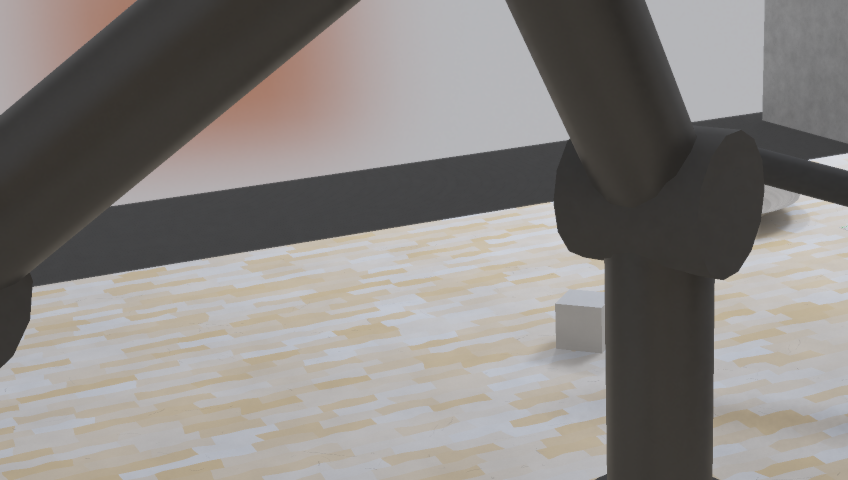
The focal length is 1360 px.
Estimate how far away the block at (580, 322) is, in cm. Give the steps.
Real size ≈ 4.2 cm
Opposite edges: (580, 290), (580, 350)
Size in the image = 350 − 290 = 60 px
Depth = focal length × real size ÷ size in the image = 1360 × 4.2 ÷ 60 = 95.2 cm
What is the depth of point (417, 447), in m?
0.780
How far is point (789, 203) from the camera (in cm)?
117.8
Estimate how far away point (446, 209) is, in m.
4.915
